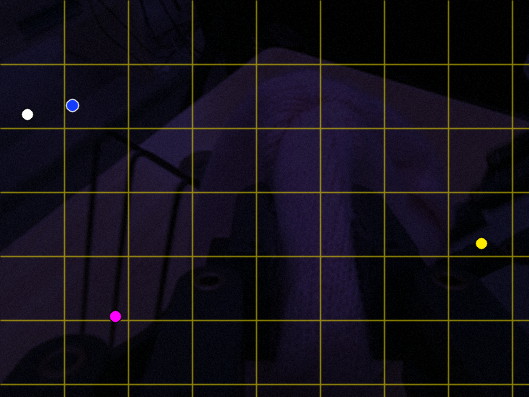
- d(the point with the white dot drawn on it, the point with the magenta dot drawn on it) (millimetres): 1477
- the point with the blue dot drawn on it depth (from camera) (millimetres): 1527
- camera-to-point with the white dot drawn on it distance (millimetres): 1512
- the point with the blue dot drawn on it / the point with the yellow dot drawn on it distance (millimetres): 1598
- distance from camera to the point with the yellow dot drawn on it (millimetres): 217
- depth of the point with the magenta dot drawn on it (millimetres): 319
